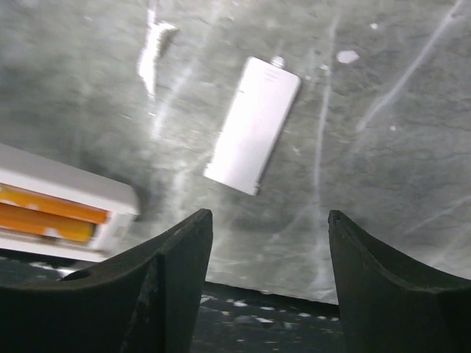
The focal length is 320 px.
the orange battery at (5, 194) sideways correction (centimeters; use signs: + is right):
-10
